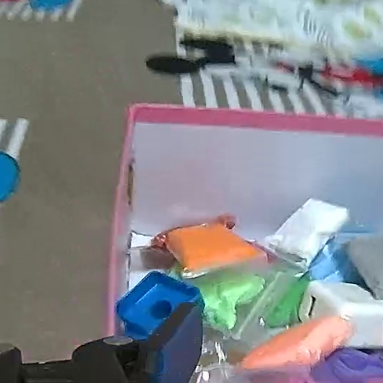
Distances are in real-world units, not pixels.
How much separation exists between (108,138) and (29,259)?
0.561 ft

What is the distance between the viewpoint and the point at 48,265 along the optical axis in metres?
0.372

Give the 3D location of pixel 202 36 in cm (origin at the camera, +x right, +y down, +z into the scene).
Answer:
(1.1, -21.8, 74.5)

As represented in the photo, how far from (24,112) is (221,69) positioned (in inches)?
9.67

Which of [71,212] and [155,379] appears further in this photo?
[71,212]

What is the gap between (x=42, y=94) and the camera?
0.575 meters

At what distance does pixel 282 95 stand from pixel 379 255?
1.040 ft

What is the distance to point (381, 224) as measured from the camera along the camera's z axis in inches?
15.55

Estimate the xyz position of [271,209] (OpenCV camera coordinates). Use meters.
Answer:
(0.057, 0.013, 0.384)

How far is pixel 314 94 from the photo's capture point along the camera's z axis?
62.0cm

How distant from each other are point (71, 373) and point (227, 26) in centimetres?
72.2

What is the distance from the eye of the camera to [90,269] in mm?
372

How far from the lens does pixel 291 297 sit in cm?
31.3

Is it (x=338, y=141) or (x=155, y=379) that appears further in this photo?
(x=338, y=141)

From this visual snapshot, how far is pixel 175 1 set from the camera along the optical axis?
82.7 centimetres

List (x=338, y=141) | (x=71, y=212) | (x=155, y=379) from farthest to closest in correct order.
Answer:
(x=71, y=212) → (x=338, y=141) → (x=155, y=379)

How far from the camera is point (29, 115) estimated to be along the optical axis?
0.540 m

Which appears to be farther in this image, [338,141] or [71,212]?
[71,212]

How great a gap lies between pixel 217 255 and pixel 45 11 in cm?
63.9

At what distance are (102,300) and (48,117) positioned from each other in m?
0.252

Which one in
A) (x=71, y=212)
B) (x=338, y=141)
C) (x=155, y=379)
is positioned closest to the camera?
(x=155, y=379)

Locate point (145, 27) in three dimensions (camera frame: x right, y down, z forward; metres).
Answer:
(-0.073, -0.238, 0.767)

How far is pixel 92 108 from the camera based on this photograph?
560 millimetres
